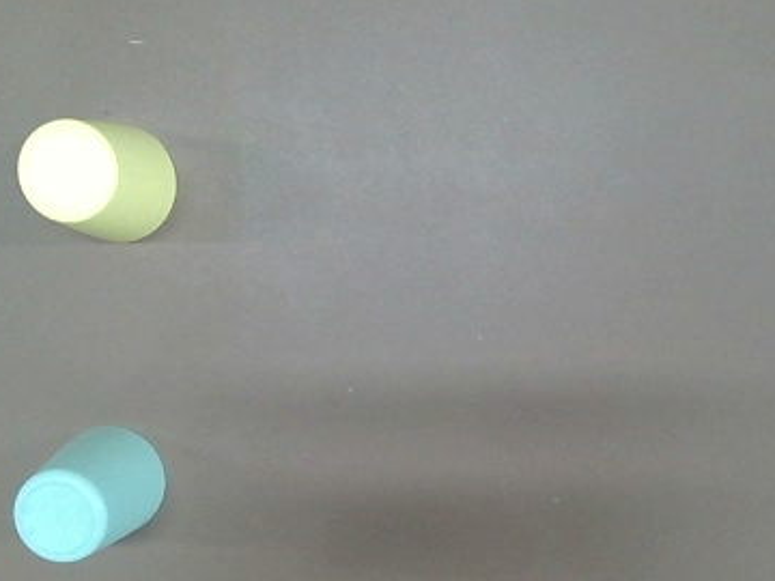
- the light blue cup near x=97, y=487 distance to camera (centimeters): 48.1
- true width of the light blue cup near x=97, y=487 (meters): 0.064
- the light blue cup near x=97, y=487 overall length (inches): 3.9
